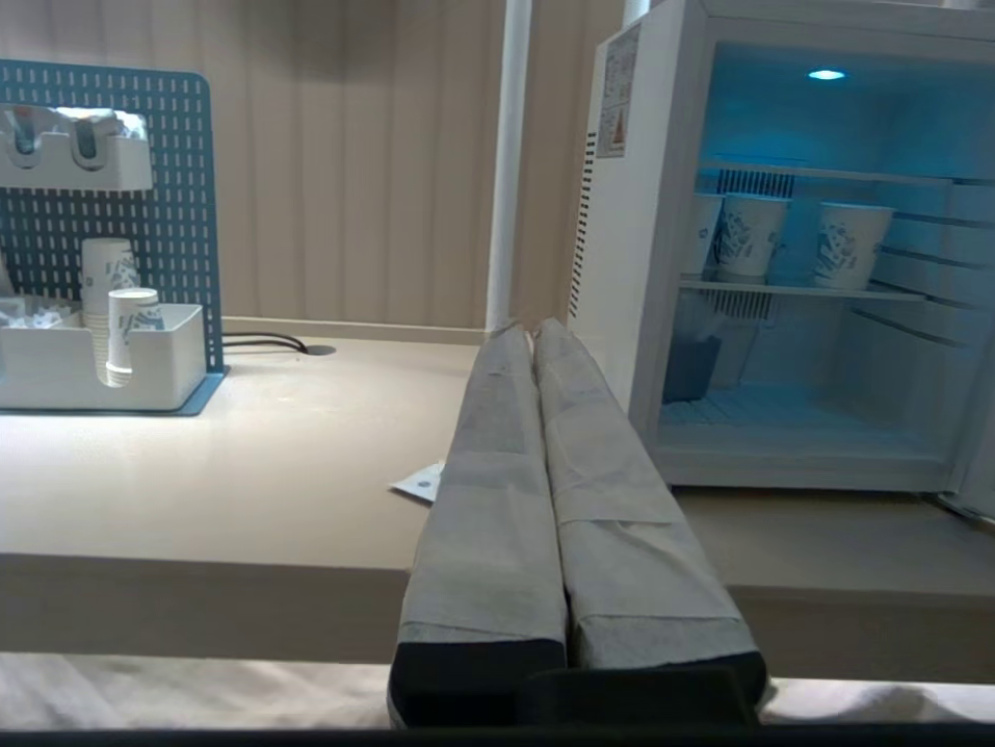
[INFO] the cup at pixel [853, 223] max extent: 8.9 centimetres
